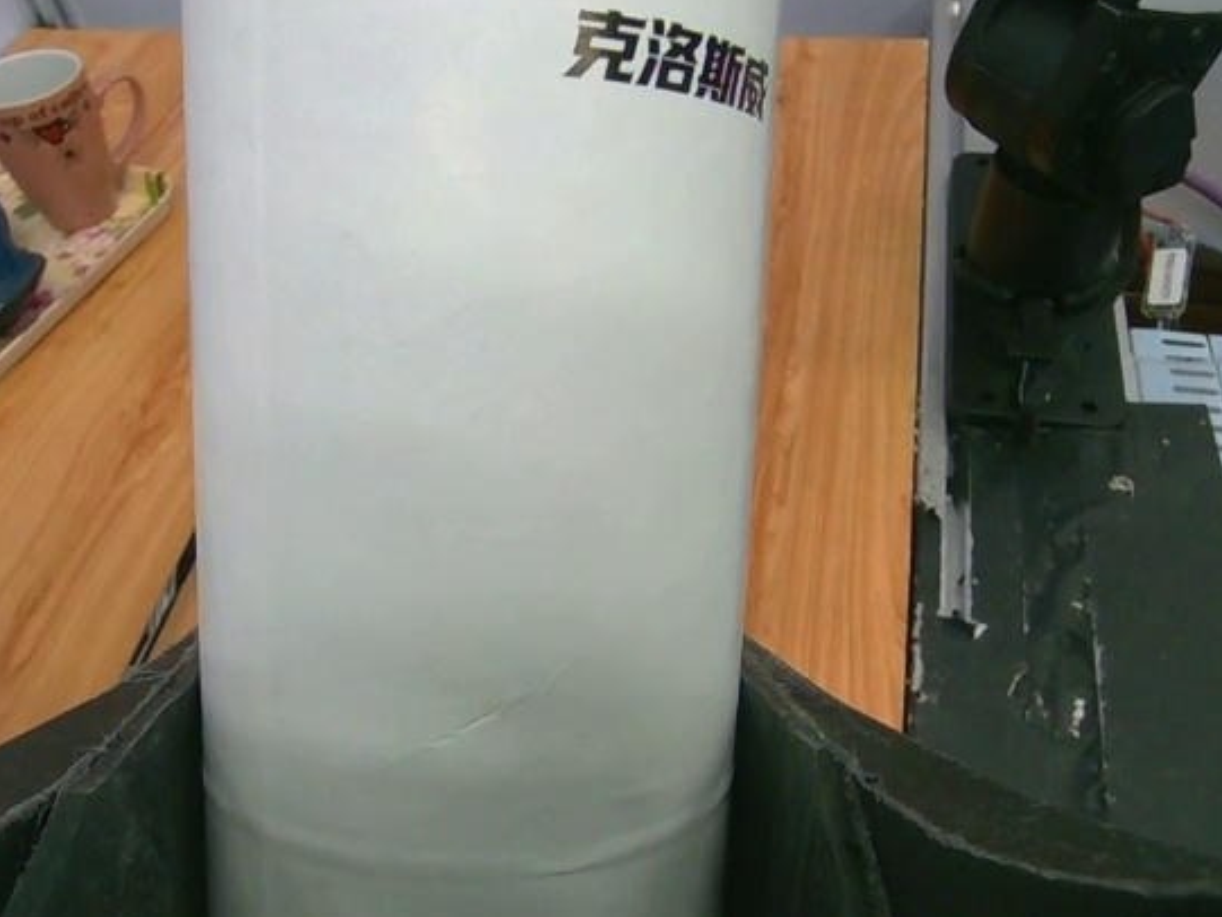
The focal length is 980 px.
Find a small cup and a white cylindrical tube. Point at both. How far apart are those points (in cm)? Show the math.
Small cup: pixel (30, 98), depth ≈ 56.5 cm
White cylindrical tube: pixel (482, 136), depth ≈ 8.0 cm
Difference across the image ≈ 34.2 cm
Depth difference = 56.5 - 8.0 = 48.5 cm
Straight-line distance = √(difference across the image² + depth difference²) = √(34.2² + 48.5²) = 59.3 cm
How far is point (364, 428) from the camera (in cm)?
8.4
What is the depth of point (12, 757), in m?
0.09
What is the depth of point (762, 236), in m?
0.10
